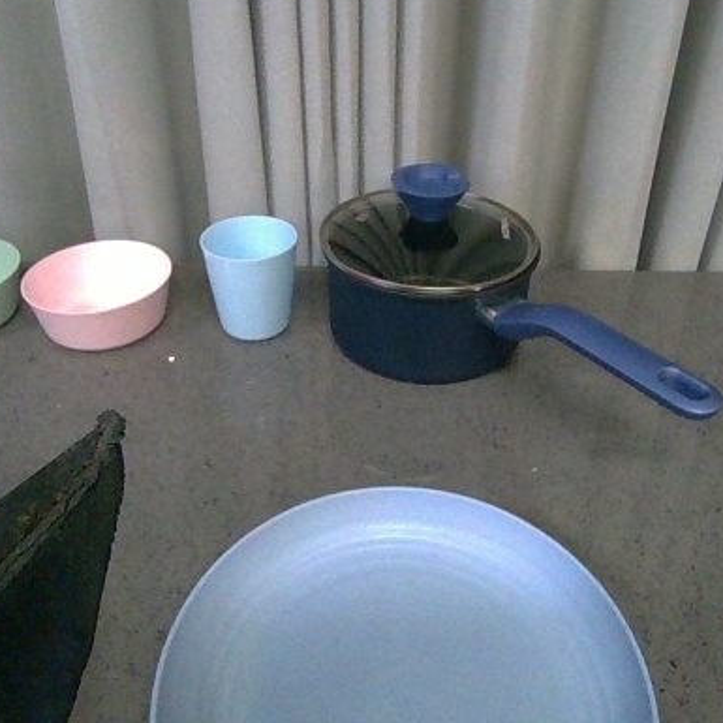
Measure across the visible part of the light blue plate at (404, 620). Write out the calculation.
Real size ~ 20.7 cm
Opposite edges: (184, 604), (615, 604)
Apparent size = 615 - 184 = 431 px
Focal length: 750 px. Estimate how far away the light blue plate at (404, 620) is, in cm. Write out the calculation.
Distance = focal length * real size / apparent size = 750 * 20.7 / 431 = 36.0 cm
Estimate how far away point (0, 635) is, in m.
0.07
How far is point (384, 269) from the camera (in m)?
0.54
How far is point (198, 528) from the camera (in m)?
0.44
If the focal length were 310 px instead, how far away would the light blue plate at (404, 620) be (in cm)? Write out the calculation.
Distance = focal length * real size / apparent size = 310 * 20.7 / 431 = 14.9 cm
